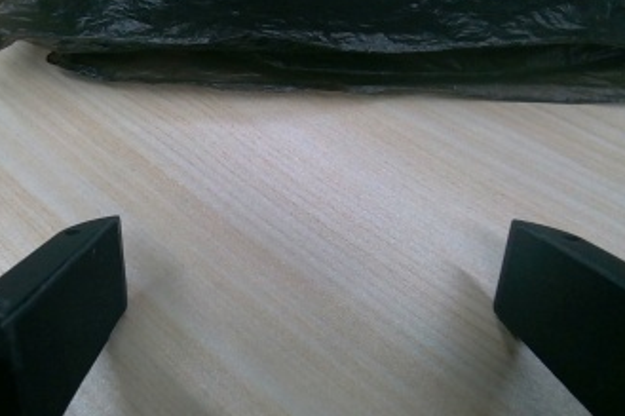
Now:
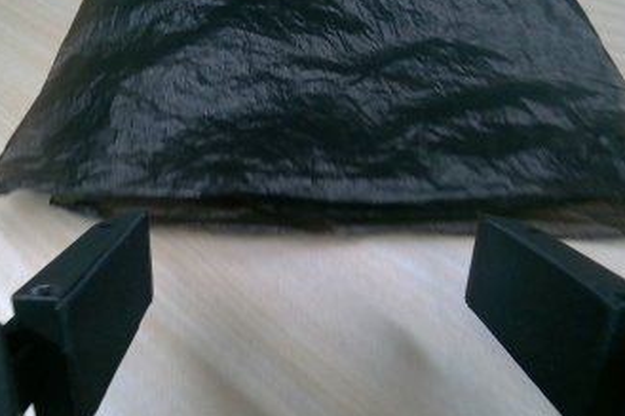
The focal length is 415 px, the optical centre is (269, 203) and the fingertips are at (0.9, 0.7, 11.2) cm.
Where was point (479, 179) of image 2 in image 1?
[500, 31]
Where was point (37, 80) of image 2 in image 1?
out of view
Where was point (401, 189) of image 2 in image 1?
[417, 40]
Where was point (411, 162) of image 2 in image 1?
[427, 18]
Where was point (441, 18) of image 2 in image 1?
out of view
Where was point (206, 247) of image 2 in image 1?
[213, 108]
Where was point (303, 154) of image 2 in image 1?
[315, 12]
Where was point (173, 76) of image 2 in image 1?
out of view
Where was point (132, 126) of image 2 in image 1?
out of view
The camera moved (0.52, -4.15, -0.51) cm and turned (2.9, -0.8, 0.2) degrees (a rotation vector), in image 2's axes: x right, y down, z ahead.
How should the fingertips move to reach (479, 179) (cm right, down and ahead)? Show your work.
Match in image 1: (500, 31)
Lens distortion: small
Corrected for the turn = (500, 31) rotated by (-2.9, 0.8, -0.2) degrees = (502, 53)
Disparity in y = 53 - 179 = -126 px
Pixels from centre = 53 - 203 = -150 px
Depth = (focal length * move down - pixels from centre * move ahead) / disparity = (415 * (-4.15) - (-150) * (-0.51)) / (-126) = (-1722.25 - 76.5) / (-126) = -1798.75 / (-126) = 14.3 cm
Right of the camera = (x - centre x) * depth / focal length = (479 - 269) * 14.3 / 415 = 7.2 cm
Down from the camera = (y - centre y) * depth / focal length = (179 - 203) * 14.3 / 415 = -0.8 cm
Offset = (right, down, depth) - fingertips = (7.2, -0.8, 14.3) - (0.9, 0.7, 11.2) = (6.3, -1.5, 3.1) cm
Between the fingers? no
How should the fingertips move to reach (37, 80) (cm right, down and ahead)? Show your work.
Match in image 1: out of view, so can't triangulate
Depth ≈ 19.2 cm
Right of the camera ≈ -10.9 cm
Down from the camera ≈ -5.7 cm
Offset = (right, down, depth) - fingertips = (-10.9, -5.7, 19.2) - (0.9, 0.7, 11.2) = (-11.8, -6.4, 8.0) cm
Between the fingers? no
